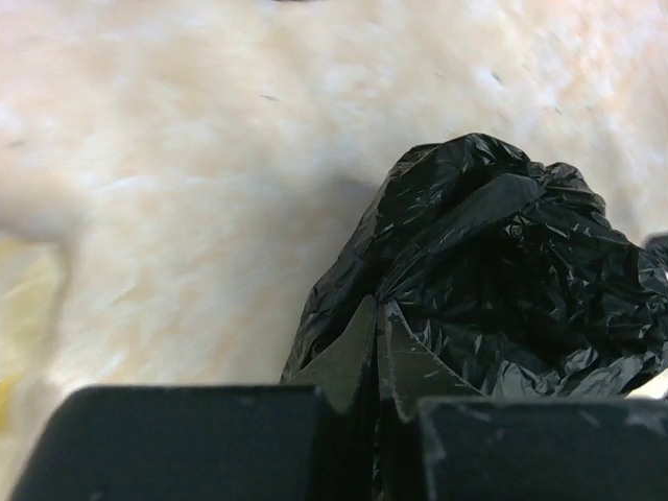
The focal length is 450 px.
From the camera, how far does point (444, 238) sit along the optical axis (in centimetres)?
16.4

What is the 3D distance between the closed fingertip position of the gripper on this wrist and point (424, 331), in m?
0.022

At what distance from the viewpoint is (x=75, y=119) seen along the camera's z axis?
0.813 ft

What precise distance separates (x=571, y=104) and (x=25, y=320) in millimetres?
365

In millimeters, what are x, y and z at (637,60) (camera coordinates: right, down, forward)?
(238, -150, 329)

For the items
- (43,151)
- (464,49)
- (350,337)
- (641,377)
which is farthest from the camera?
(464,49)

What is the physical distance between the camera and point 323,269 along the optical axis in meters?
0.283

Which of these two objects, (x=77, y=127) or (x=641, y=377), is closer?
(x=641, y=377)

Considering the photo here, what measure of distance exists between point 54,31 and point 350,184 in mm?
172

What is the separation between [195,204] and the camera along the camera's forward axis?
0.264 m

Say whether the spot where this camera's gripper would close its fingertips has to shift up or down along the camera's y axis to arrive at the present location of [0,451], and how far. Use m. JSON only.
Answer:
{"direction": "down", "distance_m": 0.077}

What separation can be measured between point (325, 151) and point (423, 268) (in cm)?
14.0

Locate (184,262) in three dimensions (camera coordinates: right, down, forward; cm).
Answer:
(-8.4, 0.7, 26.4)

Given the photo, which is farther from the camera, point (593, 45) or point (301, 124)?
point (593, 45)

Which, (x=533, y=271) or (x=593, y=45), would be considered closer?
(x=533, y=271)

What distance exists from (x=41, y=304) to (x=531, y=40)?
342mm

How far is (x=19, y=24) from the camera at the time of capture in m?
0.239

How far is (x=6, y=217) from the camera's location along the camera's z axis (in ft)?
0.800

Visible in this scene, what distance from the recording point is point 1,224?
24.4 cm

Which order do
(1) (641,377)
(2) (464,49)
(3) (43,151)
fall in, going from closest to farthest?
(1) (641,377), (3) (43,151), (2) (464,49)

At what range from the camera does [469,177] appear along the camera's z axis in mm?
181

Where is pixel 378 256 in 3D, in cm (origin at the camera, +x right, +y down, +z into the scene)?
(1.7, 0.2, 16.5)

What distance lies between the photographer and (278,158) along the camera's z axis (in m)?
0.272

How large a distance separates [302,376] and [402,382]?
0.019m

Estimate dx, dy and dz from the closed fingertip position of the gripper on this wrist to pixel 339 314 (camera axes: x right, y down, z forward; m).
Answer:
(-0.013, 0.004, 0.014)

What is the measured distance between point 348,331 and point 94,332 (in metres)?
0.196

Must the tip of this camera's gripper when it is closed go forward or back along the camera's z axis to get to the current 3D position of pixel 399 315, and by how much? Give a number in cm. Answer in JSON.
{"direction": "back", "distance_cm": 2.2}
